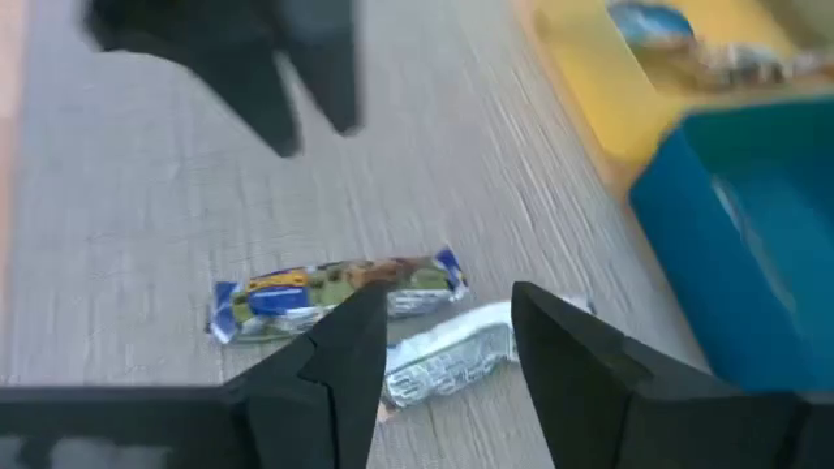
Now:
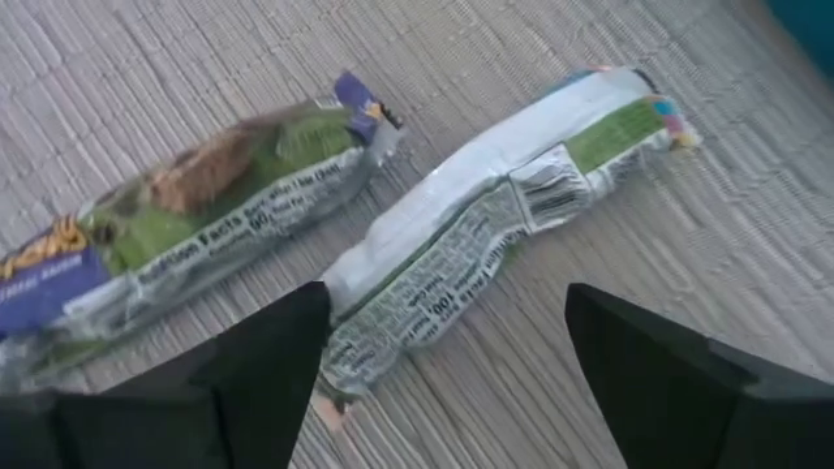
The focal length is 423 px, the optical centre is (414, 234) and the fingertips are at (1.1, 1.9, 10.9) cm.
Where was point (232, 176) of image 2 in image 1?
[387, 281]
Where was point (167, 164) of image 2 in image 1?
[358, 263]
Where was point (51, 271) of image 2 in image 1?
[284, 291]
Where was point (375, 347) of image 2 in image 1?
[420, 384]
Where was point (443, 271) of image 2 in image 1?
[465, 359]
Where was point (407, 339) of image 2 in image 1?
[437, 386]
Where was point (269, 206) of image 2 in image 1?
[394, 300]
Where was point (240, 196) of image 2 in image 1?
[386, 291]
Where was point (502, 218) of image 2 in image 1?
[498, 345]
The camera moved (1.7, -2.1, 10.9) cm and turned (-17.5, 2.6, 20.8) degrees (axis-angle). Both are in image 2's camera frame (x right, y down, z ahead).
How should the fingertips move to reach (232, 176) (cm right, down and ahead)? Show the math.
In image 1: (387, 281)
Lens distortion: small
With the camera's turn undone = (387, 281) rotated by (17.5, -2.6, -20.8) degrees = (363, 164)
Disparity in x = 363 - 232 = 131 px
Pixels from centre = 363 - 414 = -51 px
Depth = (focal length * move right - pixels from centre * move ahead) / disparity = (423 * 1.7 - (-51) * 10.9) / 131 = (719.1 - (-555.9)) / 131 = 1275 / 131 = 9.7 cm
Right of the camera = (x - centre x) * depth / focal length = (232 - 414) * 9.7 / 423 = -4.2 cm
Down from the camera = (y - centre y) * depth / focal length = (176 - 234) * 9.7 / 423 = -1.3 cm
Offset = (right, down, depth) - fingertips = (-4.2, -1.3, 9.7) - (1.1, 1.9, 10.9) = (-5.3, -3.2, -1.2) cm
If I closed now, would that point be between the fingertips? no
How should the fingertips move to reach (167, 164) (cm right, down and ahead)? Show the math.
In image 1: (358, 263)
Lens distortion: small
With the camera's turn undone = (358, 263) rotated by (17.5, -2.6, -20.8) degrees = (328, 157)
Disparity in x = 328 - 167 = 161 px
Pixels from centre = 328 - 414 = -86 px
Depth = (focal length * move right - pixels from centre * move ahead) / disparity = (423 * 1.7 - (-86) * 10.9) / 161 = (719.1 - (-937.4)) / 161 = 1656.5 / 161 = 10.3 cm
Right of the camera = (x - centre x) * depth / focal length = (167 - 414) * 10.3 / 423 = -6.0 cm
Down from the camera = (y - centre y) * depth / focal length = (164 - 234) * 10.3 / 423 = -1.7 cm
Offset = (right, down, depth) - fingertips = (-6.0, -1.7, 10.3) - (1.1, 1.9, 10.9) = (-7.1, -3.6, -0.6) cm
If I closed now, would that point be between the fingertips? no
